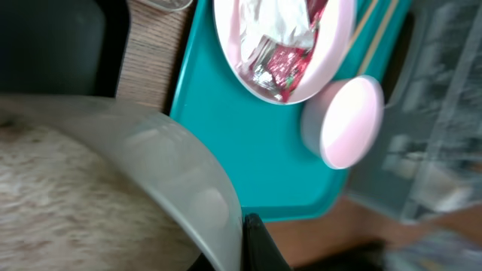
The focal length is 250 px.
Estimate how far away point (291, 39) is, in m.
0.231
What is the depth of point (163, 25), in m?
0.202
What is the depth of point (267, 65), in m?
0.228
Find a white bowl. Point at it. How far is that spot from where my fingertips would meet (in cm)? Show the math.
Where the fingertips would meet: pixel (239, 223), depth ≈ 9.5 cm
White bowl: pixel (343, 111), depth ≈ 34.6 cm
Forward = object depth - fingertip depth = 34.6 - 9.5 = 25.1 cm
Right of the fingertips ≈ 14.6 cm
Down from the fingertips ≈ -6.9 cm
Distance = sqrt(forward^2 + right^2 + down^2) = sqrt(25.1^2 + 14.6^2 + (-6.9)^2) = 29.8 cm
